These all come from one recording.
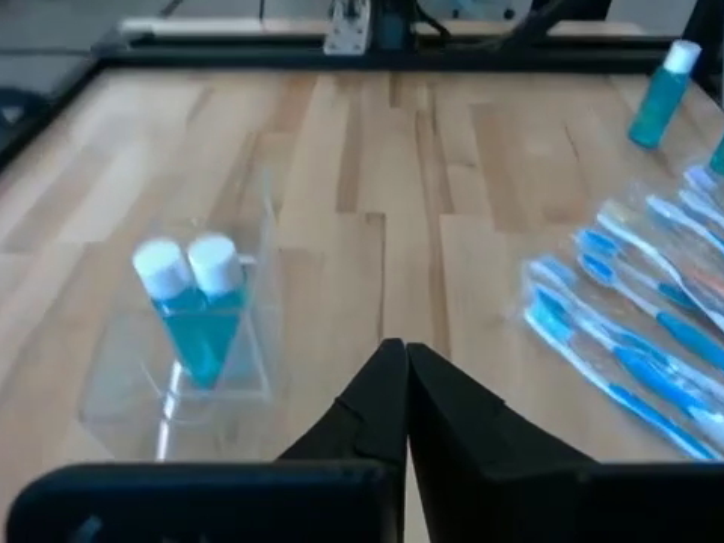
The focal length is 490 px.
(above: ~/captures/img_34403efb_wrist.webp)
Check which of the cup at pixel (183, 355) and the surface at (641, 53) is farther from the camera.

The surface at (641, 53)

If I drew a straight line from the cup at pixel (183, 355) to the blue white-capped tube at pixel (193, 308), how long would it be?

About 4.0 cm

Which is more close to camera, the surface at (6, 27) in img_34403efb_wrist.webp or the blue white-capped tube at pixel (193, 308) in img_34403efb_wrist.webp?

The blue white-capped tube at pixel (193, 308) in img_34403efb_wrist.webp

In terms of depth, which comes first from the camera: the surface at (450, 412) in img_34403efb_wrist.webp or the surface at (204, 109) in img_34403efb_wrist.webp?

The surface at (450, 412) in img_34403efb_wrist.webp

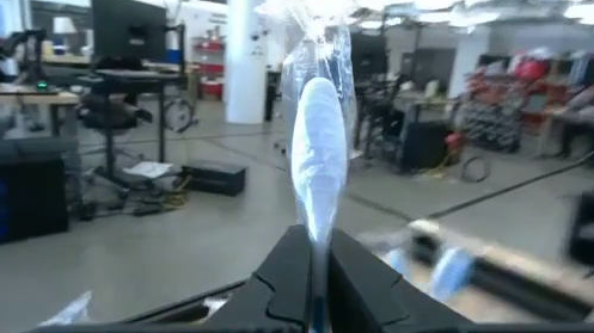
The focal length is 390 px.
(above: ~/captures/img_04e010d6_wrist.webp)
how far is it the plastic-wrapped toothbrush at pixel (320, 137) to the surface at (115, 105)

About 342.6 cm

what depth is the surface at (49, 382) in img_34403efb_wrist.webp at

About 29.5 cm

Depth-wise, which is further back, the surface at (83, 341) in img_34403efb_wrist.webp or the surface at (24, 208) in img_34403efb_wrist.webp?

The surface at (24, 208) in img_34403efb_wrist.webp

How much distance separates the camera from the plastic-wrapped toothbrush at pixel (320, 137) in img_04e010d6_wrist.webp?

About 10.9 cm

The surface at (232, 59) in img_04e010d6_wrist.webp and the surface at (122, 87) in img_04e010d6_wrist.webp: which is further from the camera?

The surface at (232, 59) in img_04e010d6_wrist.webp

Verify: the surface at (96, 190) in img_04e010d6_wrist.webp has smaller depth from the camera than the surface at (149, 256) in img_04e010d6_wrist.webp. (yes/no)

No

